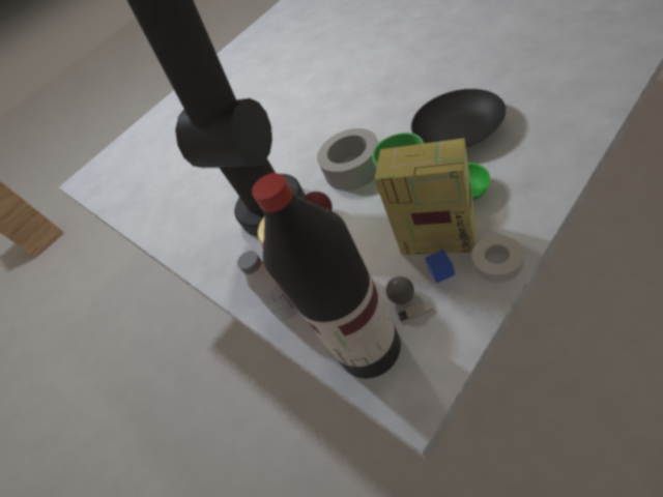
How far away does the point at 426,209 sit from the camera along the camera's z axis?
1.857 ft

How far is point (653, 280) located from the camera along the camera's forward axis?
110.4 centimetres

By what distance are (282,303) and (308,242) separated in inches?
10.73

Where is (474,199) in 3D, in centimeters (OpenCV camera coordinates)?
(21.7, -7.5, 65.3)

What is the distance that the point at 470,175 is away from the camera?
2.288 feet

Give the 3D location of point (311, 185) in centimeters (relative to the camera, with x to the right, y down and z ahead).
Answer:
(-3.9, -12.1, 83.2)

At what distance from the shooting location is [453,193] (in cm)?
53.2

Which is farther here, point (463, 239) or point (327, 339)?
point (463, 239)

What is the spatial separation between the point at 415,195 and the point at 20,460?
1.639 m

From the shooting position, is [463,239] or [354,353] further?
[463,239]

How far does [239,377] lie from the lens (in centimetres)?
134.2

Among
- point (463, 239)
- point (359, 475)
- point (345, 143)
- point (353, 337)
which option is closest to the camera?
point (353, 337)

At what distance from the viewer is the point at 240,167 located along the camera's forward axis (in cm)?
68.9

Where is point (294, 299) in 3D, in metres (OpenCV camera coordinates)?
(-0.036, 0.050, 0.422)

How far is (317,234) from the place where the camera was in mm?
377

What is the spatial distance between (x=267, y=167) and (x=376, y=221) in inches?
8.12

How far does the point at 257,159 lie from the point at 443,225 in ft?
1.002

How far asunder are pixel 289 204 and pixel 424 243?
1.038 ft

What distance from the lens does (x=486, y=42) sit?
92.6 centimetres

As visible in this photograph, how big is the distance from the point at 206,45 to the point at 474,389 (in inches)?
38.07

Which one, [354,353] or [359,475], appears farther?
[359,475]

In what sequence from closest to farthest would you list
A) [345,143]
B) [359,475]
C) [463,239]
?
[463,239]
[345,143]
[359,475]

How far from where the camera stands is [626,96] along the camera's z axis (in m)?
0.701
